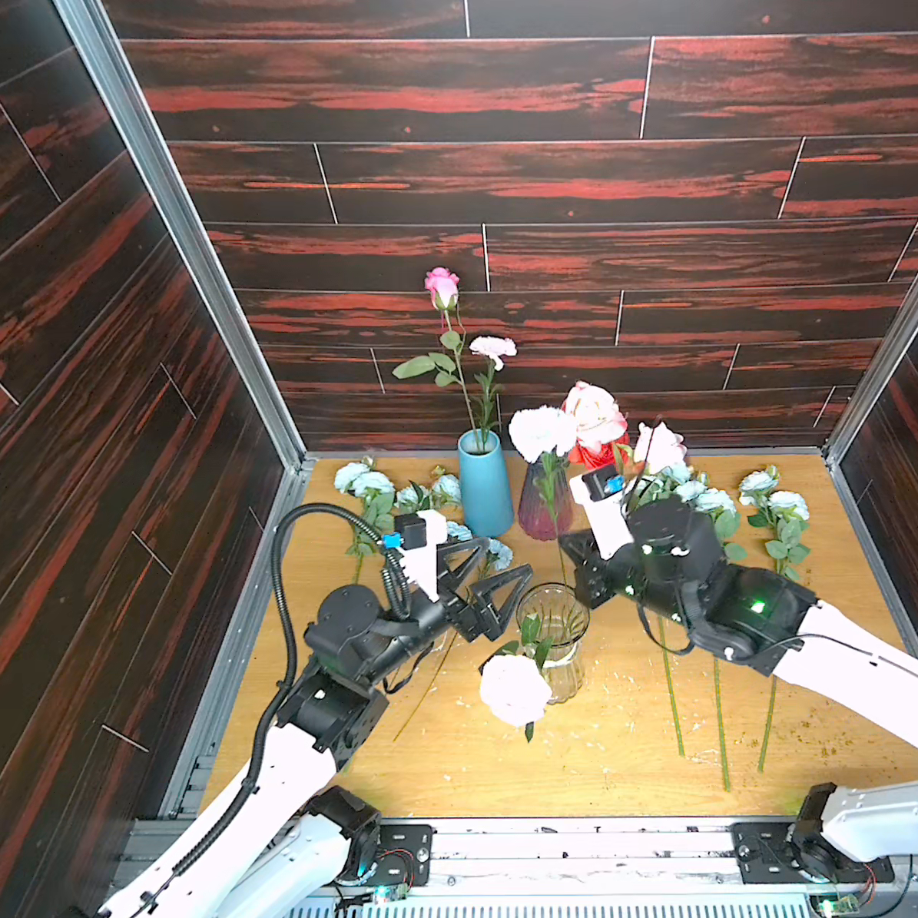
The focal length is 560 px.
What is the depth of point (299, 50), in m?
0.70
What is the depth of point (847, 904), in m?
0.70
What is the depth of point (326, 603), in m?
0.53
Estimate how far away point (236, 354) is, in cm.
102.8
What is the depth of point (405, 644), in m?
0.59
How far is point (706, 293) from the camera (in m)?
0.95
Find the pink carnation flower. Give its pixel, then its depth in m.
(498, 347), 0.892 m
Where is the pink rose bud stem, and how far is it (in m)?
(442, 283), 0.860 m
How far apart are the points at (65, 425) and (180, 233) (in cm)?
37.9
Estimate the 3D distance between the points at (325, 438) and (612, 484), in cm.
87.6
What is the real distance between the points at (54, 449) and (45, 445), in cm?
0.9
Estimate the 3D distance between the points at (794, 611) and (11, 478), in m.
0.79
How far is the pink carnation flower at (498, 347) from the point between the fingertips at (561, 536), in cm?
36.7
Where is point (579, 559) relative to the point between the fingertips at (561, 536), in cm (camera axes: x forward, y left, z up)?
-10.6, -1.4, -1.8
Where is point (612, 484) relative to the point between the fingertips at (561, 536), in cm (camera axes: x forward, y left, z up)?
-12.3, -4.6, 5.8
